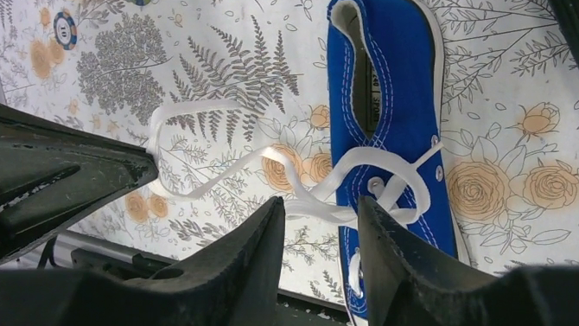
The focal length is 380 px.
(1) Where is the blue sneaker at [384, 41] left-right relative to the gripper fingers, and how far? Answer in a sentence.
Solution: The side offset from the fingertips to the blue sneaker at [384, 41] works out to 3 centimeters right.
(2) Report fingertip-to-blue poker chip at [66, 28] range. Answer in a sentence.
Solution: The gap from the gripper tips to the blue poker chip at [66, 28] is around 41 centimeters.
(3) Measured only along the gripper's pointing direction, how far away from the fingertips is the blue sneaker at [384, 41]? Answer in a sentence.
Solution: Along the tool axis, the blue sneaker at [384, 41] sits beyond the tool tip by 7 centimeters.
